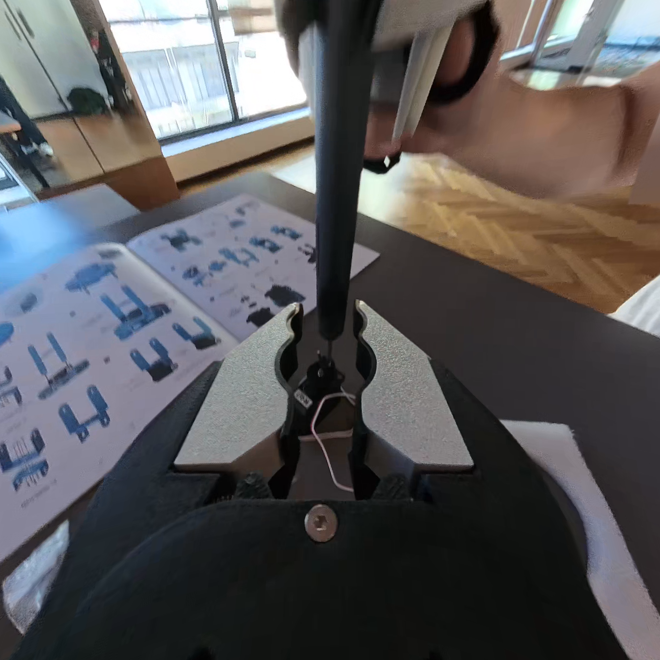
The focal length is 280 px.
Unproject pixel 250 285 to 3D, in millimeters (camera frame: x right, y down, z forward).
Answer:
(-94, -52, 327)

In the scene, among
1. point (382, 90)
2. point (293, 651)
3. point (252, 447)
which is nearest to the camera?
point (293, 651)

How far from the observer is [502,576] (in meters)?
0.04

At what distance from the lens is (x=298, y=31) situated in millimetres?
67

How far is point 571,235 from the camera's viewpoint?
2239mm

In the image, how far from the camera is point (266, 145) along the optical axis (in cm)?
335.6

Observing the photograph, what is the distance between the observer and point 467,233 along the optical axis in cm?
228.3

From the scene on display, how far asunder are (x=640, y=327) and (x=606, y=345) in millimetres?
100

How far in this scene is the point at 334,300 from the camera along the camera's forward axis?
0.14 metres

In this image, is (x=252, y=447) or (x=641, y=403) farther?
(x=641, y=403)

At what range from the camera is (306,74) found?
10.6 centimetres

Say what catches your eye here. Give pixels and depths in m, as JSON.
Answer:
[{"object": "screwdriver", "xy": [337, 200], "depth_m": 0.100}, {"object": "motor", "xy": [319, 384], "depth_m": 0.197}]

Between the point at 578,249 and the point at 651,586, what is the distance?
8.935ft

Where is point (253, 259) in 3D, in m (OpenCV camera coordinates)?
(-0.100, -0.093, 0.363)

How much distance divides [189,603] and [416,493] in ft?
0.16

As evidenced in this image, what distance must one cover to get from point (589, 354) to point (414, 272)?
18.7cm

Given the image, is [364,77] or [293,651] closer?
[293,651]

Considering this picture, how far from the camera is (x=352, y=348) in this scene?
0.27 m
